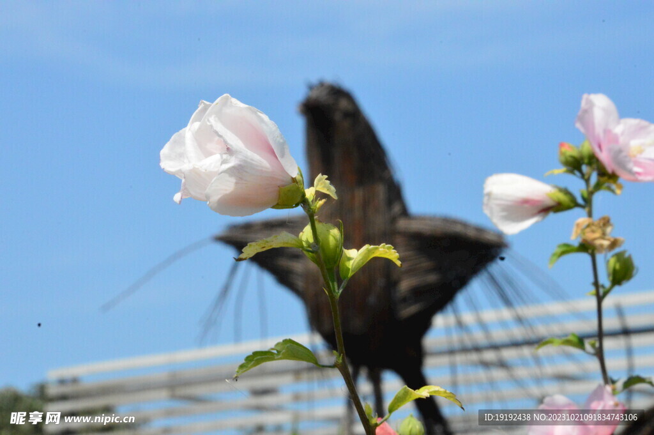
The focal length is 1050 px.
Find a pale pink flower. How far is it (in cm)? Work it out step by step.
Pixel: (229, 158)
Endpoints: (170, 138), (292, 178)
Apparent size = sqrt((292 - 170)^2 + (178 - 138)^2) = 128 px
True size ≈ 5.8 cm
Depth = focal length * true size / apparent size = 1050 * 5.8 / 128 = 47.6 cm
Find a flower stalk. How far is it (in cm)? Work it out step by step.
Pixel: (597, 289)
Endpoints: (587, 173), (605, 383)
Apparent size = sqrt((605 - 587)^2 + (383 - 173)^2) = 211 px
True size ≈ 13.5 cm
Depth = focal length * true size / apparent size = 1050 * 13.5 / 211 = 67.2 cm
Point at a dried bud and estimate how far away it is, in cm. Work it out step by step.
Pixel: (597, 234)
Endpoints: (574, 224), (621, 245)
Apparent size = sqrt((621 - 574)^2 + (245 - 224)^2) = 51 px
True size ≈ 3.2 cm
Depth = focal length * true size / apparent size = 1050 * 3.2 / 51 = 65.9 cm
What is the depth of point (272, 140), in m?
0.469
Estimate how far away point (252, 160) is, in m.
0.471
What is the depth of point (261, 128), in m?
0.471
